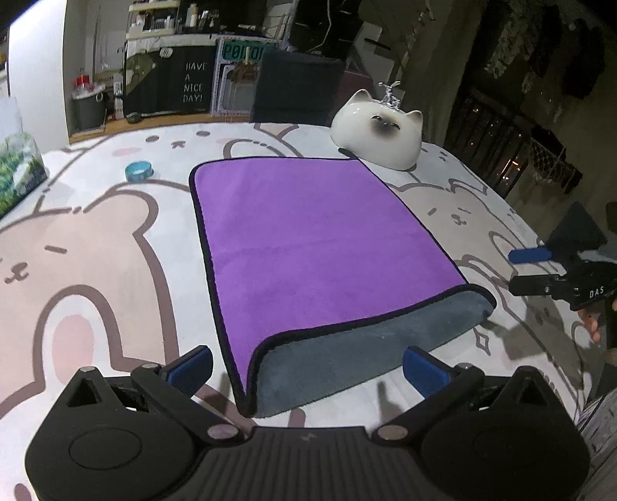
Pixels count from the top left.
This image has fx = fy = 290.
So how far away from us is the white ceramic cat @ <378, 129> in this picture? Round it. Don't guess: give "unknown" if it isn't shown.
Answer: about 18 inches
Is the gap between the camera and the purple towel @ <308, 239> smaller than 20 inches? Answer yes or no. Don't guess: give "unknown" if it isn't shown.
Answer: yes
